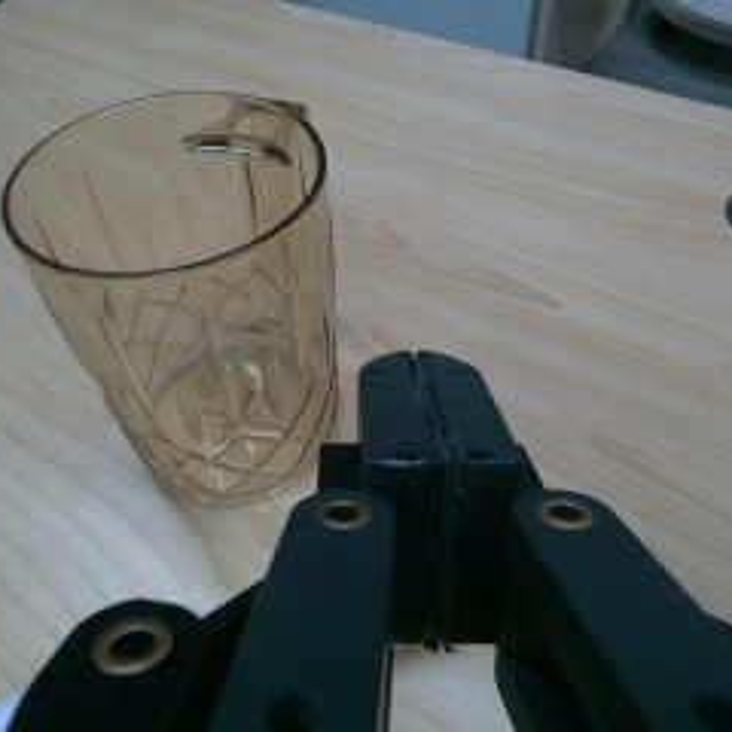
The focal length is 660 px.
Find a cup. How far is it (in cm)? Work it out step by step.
Position in the image: (163, 205)
Edges: (156, 95), (191, 499)
Apparent size = √((191 − 156)² + (499 − 95)²) = 406 px
True size ≈ 12.0 cm
Distance from the camera = focal length × true size / apparent size = 660 × 12.0 / 406 = 19.5 cm
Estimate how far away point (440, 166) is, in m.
0.327
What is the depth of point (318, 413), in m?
0.204
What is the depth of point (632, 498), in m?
0.206
